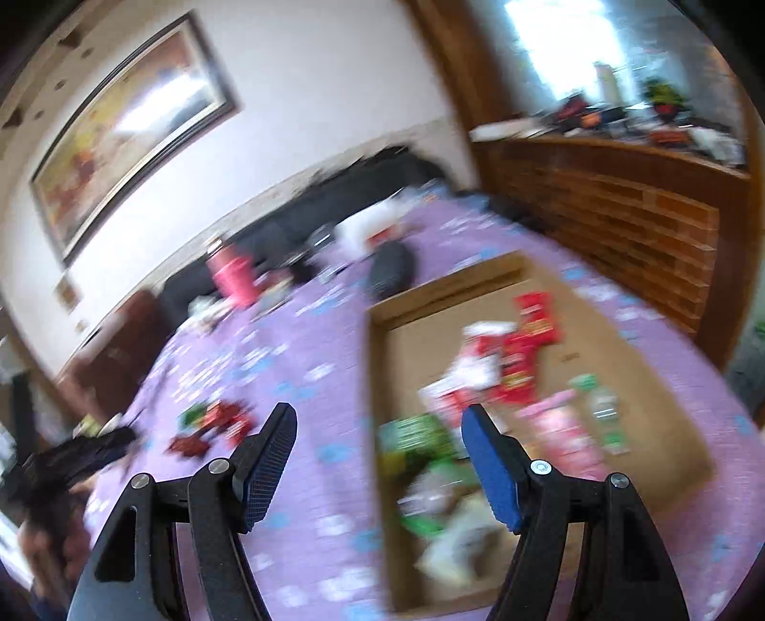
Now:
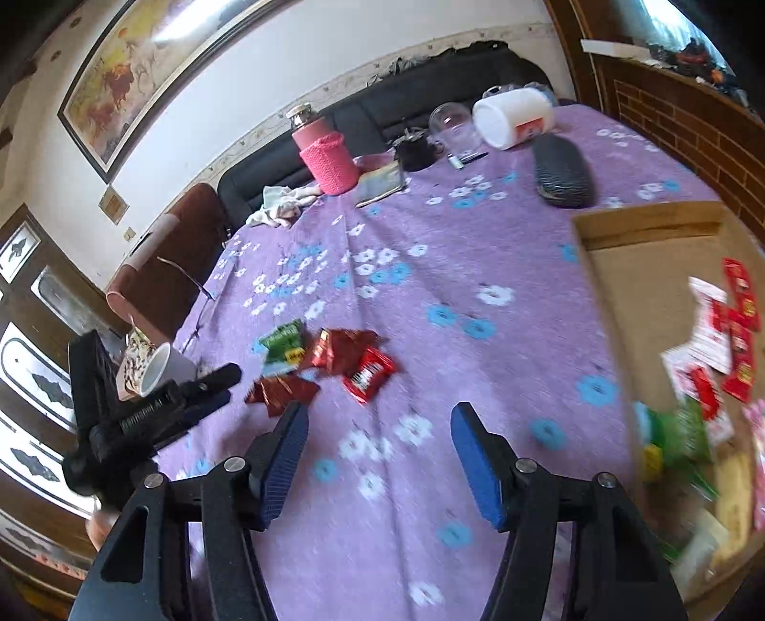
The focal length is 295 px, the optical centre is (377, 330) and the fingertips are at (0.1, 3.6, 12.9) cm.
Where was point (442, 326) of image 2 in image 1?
[283, 395]
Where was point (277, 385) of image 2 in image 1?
[187, 439]
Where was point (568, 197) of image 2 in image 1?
[382, 293]
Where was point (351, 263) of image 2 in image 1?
[240, 362]
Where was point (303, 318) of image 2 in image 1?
[208, 400]
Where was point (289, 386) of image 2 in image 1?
[194, 440]
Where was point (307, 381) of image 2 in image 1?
[206, 438]
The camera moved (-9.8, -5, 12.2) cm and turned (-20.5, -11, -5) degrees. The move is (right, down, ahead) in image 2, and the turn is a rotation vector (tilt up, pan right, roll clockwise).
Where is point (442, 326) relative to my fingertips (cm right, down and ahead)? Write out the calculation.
Same point in image 1: (283, 395)
Lens distortion: too large to triangulate
Depth by eye ≈ 22.8 cm
Right of the camera = (x − centre x) × depth / focal length = (442 − 377) × 22.8 / 295 = 5.0 cm
Down from the camera = (y − centre y) × depth / focal length = (326 − 330) × 22.8 / 295 = -0.3 cm
Offset = (right, down, depth) − fingertips = (5.0, -0.3, 22.8) − (0.1, 3.6, 12.9) = (4.9, -3.9, 9.9) cm
Between the fingers? no
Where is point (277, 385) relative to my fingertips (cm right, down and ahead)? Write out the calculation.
Same point in image 1: (187, 439)
Lens distortion: too large to triangulate
Depth by eye ≈ 24.6 cm
Right of the camera ≈ -8.9 cm
Down from the camera ≈ 4.9 cm
Offset = (right, down, depth) − fingertips = (-8.9, 4.9, 24.6) − (0.1, 3.6, 12.9) = (-9.0, 1.3, 11.7) cm
Between the fingers? no
